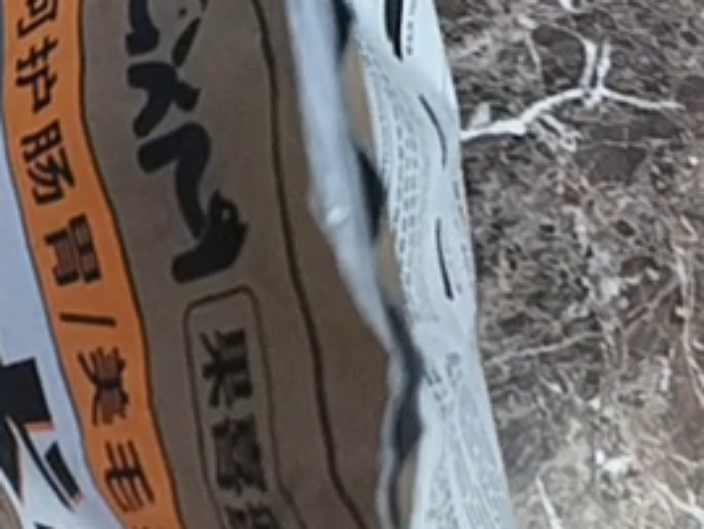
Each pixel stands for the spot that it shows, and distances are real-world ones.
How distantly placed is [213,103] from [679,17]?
1.209 ft

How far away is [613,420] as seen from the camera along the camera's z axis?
390 mm

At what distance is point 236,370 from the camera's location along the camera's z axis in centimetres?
10.8

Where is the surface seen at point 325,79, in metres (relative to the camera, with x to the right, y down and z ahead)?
(-0.003, -0.020, 0.098)

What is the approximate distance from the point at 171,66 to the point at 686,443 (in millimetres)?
354

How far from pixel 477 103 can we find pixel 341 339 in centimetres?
30.7

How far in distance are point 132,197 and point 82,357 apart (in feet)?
0.097

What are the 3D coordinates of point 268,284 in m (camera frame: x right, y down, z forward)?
(-0.010, 0.002, 0.103)

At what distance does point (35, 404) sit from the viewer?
0.486 ft

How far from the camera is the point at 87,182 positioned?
12.6cm

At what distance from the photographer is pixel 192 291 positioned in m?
0.113

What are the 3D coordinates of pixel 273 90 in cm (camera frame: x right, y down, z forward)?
(-0.9, -2.0, 10.1)

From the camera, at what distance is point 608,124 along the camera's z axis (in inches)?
15.77

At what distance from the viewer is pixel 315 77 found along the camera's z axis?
98 millimetres

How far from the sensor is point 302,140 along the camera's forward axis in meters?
0.098

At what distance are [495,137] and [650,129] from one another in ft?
0.259

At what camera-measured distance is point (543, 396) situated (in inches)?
15.14

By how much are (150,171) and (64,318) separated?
34 millimetres
